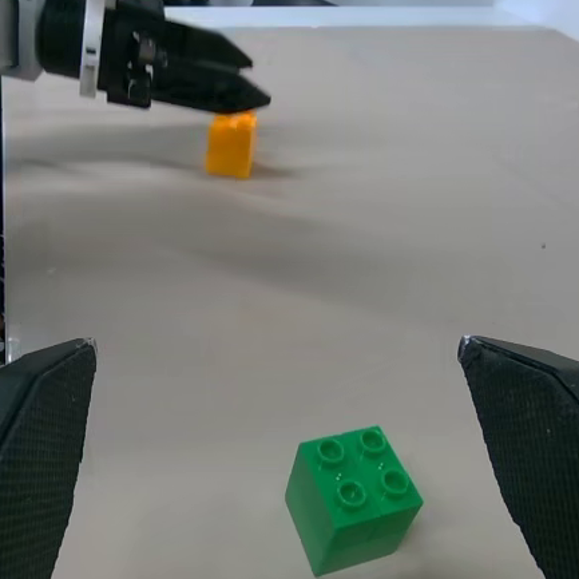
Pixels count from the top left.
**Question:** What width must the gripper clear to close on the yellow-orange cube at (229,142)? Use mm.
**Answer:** 32 millimetres.

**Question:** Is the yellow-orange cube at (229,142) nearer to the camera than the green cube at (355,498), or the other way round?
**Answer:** The green cube.

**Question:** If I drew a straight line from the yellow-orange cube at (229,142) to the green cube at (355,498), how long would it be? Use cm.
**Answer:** 26.1 centimetres.

